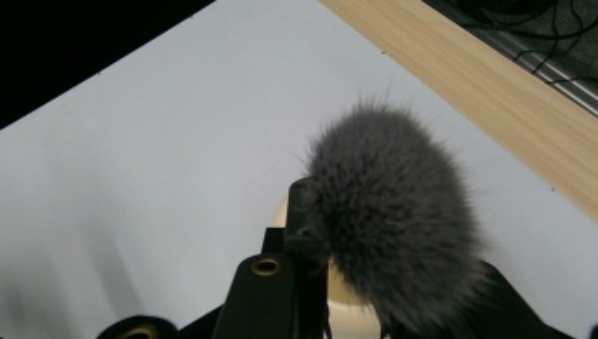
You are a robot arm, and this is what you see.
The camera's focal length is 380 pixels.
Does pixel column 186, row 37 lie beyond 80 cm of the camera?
Nope
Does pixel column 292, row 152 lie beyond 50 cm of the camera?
Nope
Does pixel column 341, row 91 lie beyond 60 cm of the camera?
Nope
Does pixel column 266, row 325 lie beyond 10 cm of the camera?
Nope
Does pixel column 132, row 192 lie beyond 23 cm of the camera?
Yep
